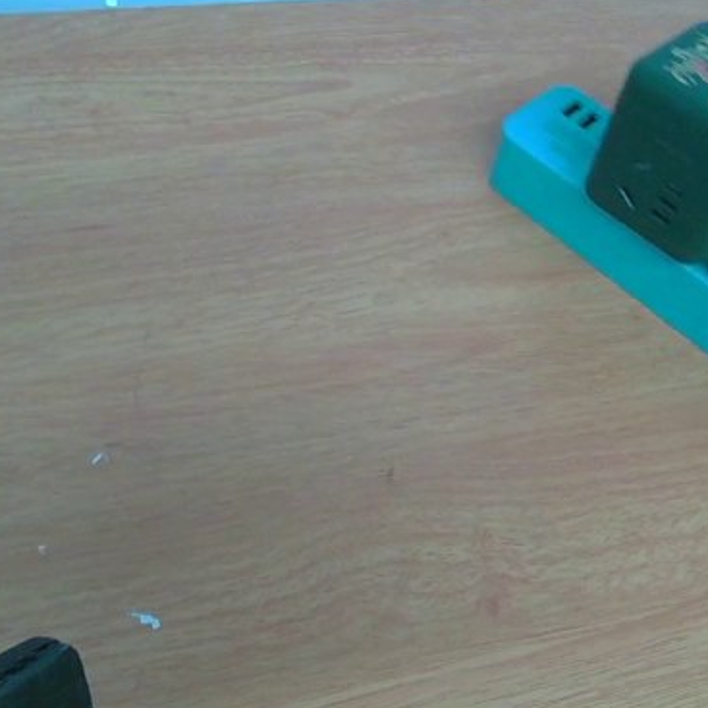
**Question:** Suppose a hand presses on the camera-view right side of the turquoise socket strip and shoves it sideways; will the turquoise socket strip go toward the gripper or away from the gripper?
**Answer:** toward the gripper

**Question:** Which of the image's two halves, left or right, should you print if you want the turquoise socket strip in the print?
**Answer:** right

